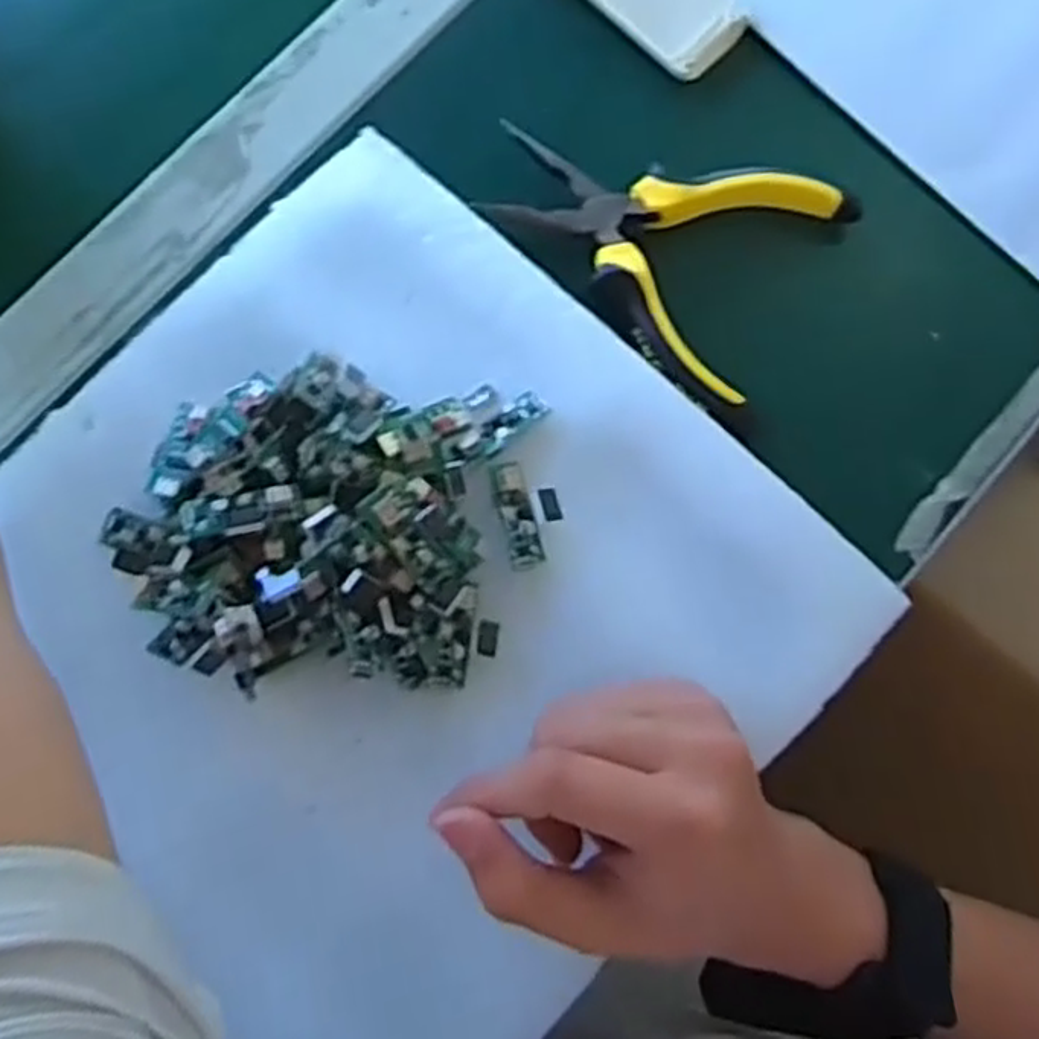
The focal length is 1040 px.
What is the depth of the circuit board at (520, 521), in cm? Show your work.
Endpoints: (501, 462), (531, 565)
True span ≈ 3.9 cm
Span in the image = √((531 − 501)² + (565 − 462)²) = 107 px
Depth = focal length × true span ÷ span in the image = 1040 × 3.9 ÷ 107 = 37.9 cm
